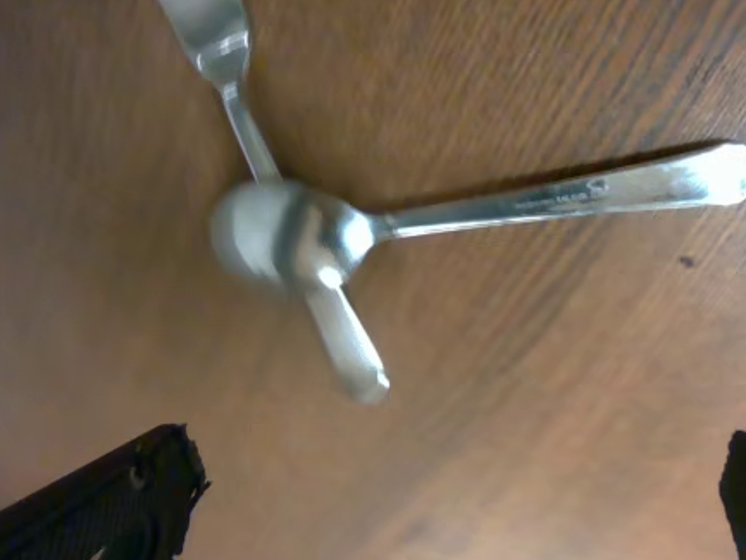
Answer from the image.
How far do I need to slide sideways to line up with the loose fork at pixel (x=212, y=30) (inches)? Left: 3.2 in
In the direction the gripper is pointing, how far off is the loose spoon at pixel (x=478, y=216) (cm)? Roughly 10.8 cm
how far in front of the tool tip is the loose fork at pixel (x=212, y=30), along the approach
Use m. Roughly 0.127 m
